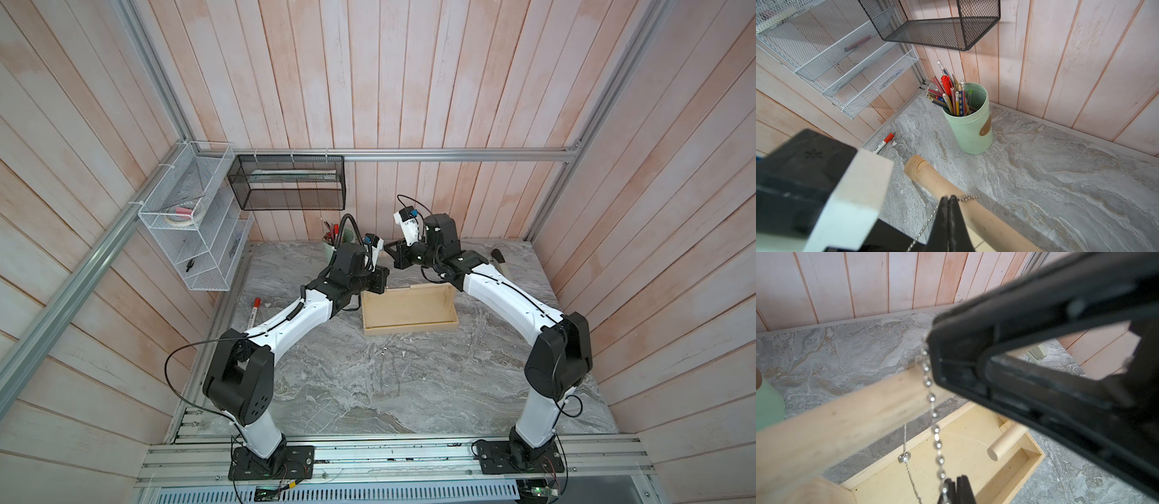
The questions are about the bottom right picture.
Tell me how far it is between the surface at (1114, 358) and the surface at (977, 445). 49.6 centimeters
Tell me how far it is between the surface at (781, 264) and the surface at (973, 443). 38.9 centimeters
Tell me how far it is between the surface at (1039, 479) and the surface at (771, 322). 53.8 centimeters
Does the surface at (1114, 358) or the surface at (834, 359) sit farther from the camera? The surface at (1114, 358)
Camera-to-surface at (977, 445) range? 32.5 centimeters
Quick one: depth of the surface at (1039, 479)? 33.9 centimeters
